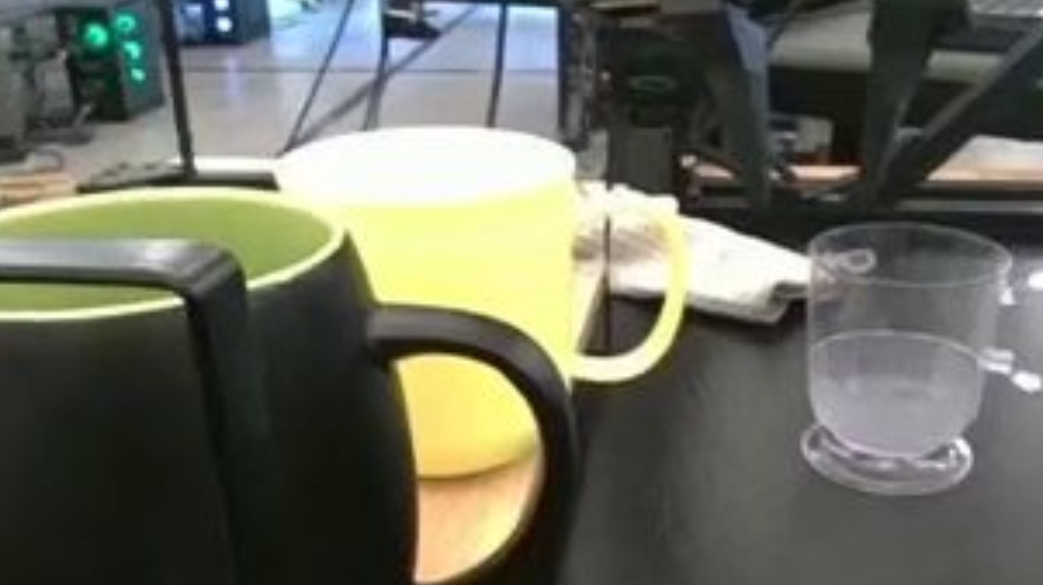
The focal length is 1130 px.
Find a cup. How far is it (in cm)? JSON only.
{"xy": [909, 302], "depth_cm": 40.9}
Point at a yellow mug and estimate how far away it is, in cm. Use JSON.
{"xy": [455, 199], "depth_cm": 32.3}
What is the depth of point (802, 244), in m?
0.707
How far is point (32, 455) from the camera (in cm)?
19.4
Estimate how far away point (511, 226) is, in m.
0.333
